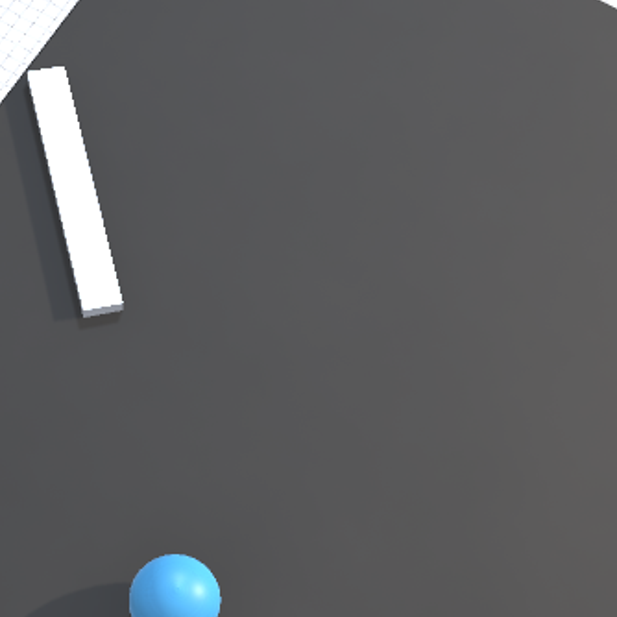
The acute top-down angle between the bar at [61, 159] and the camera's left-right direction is 74°.
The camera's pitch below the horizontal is 63°.
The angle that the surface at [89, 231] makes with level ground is 0°.
